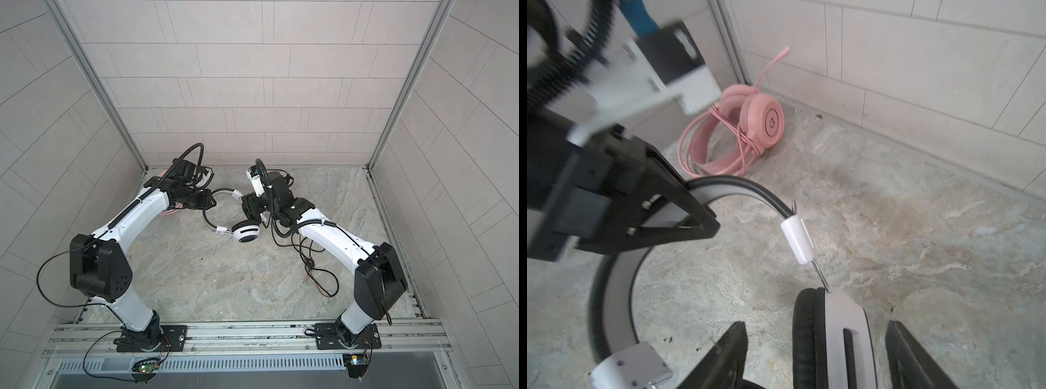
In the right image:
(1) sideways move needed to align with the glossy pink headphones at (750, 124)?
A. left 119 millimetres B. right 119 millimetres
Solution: A
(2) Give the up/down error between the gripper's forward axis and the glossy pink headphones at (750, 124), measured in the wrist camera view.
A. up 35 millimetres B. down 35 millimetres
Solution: A
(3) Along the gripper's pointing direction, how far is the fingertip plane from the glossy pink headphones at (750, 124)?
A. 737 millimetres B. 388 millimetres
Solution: B
